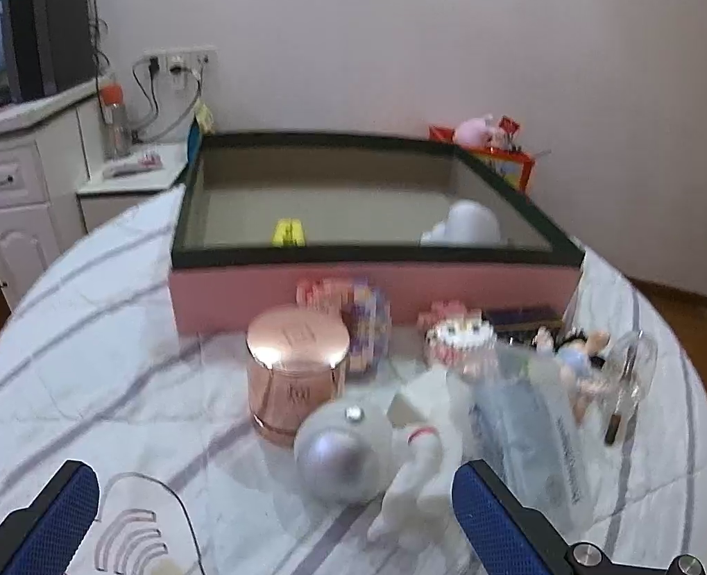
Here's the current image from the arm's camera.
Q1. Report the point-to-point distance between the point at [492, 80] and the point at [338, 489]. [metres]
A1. I'd say 1.5 meters.

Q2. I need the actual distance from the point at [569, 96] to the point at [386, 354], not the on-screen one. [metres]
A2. That's roughly 1.6 meters.

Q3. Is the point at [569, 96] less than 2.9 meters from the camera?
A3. yes

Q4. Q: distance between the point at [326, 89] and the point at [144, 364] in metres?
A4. Roughly 1.3 meters in a straight line.

